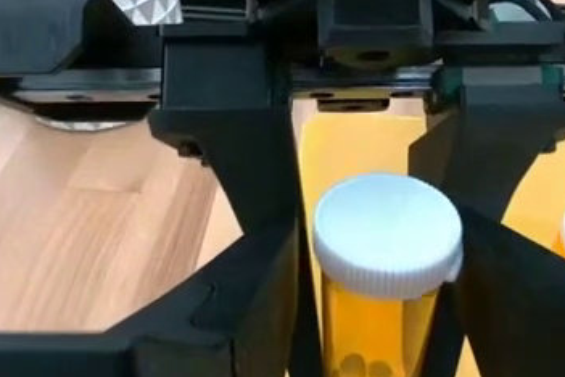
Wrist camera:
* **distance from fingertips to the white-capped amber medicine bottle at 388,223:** 1.9 centimeters
